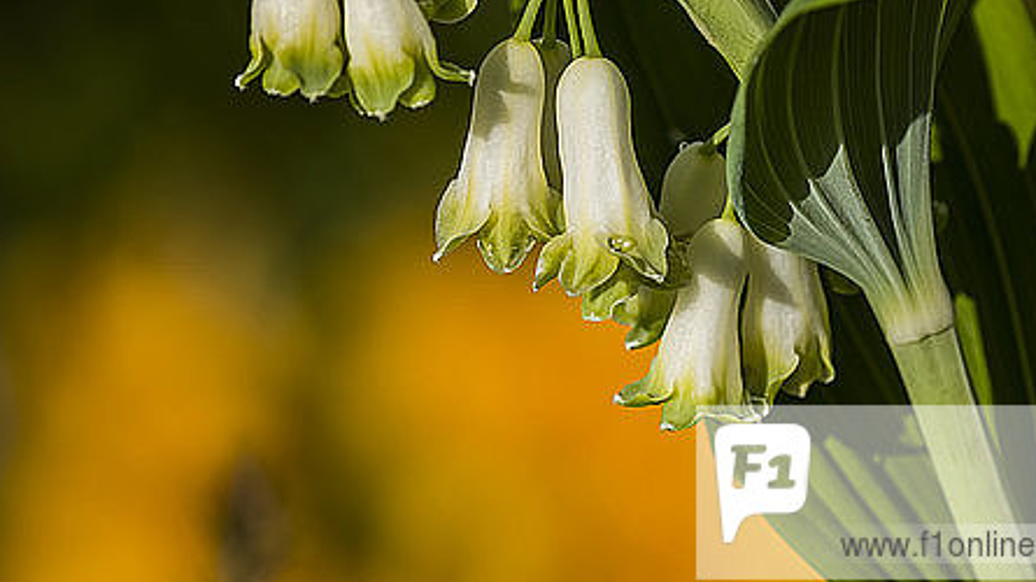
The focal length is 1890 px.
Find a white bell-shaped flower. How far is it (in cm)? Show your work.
Pixel: (599, 185)
Opposite edges: (592, 57), (604, 280)
Span in pixels = √((604 − 592)² + (280 − 57)²) = 223 px
Physical span ≈ 1.9 cm
Depth = focal length × physical span ÷ span in pixels = 1890 × 1.9 ÷ 223 = 16.1 cm
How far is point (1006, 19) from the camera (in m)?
0.21
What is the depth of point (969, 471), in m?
0.17
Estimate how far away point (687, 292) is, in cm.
16.5
